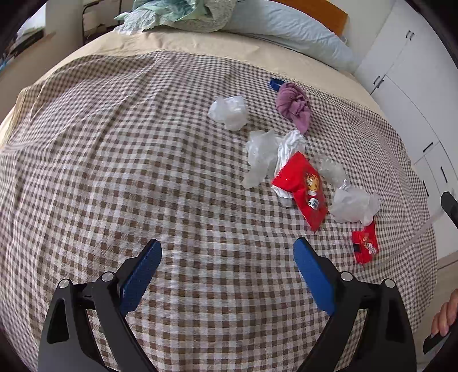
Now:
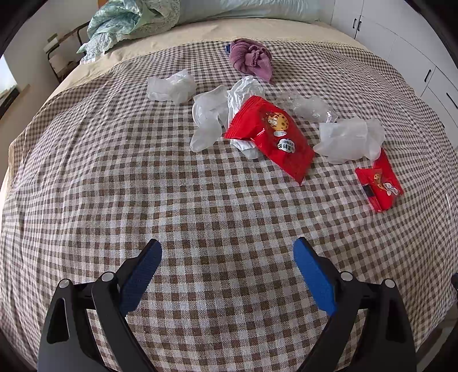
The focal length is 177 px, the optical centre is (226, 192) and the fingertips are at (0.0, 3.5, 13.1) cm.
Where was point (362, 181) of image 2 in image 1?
[354, 240]
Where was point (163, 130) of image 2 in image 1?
[216, 155]
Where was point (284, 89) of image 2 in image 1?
[313, 145]
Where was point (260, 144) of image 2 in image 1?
[298, 198]
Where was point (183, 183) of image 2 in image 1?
[233, 214]
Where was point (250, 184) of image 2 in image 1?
[282, 226]
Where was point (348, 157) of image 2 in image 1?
[348, 219]
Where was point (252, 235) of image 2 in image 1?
[280, 267]
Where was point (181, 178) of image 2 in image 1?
[232, 209]
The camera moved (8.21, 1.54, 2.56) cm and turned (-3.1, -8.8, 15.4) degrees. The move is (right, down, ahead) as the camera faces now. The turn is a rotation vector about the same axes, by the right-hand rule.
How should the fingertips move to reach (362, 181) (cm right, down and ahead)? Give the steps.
Match in image 1: (354, 240)
Lens distortion: too large to triangulate
Depth by eye: about 14.2 cm
Right of the camera: about 14.1 cm
Down from the camera: about -1.2 cm
Offset = (right, down, depth) - fingertips = (14.1, -1.2, 14.2) - (0.0, 3.5, 13.1) = (14.1, -4.7, 1.1) cm
Is that point where the fingertips would close? no
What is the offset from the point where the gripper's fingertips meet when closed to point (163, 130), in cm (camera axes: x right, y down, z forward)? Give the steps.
Match in image 1: (216, 155)
Lens distortion: too large to triangulate
Depth by eye: about 19.1 cm
Right of the camera: about -7.5 cm
Down from the camera: about -7.3 cm
Offset = (right, down, depth) - fingertips = (-7.5, -7.3, 19.1) - (0.0, 3.5, 13.1) = (-7.5, -10.8, 6.0) cm
Is that point where the fingertips would close? no
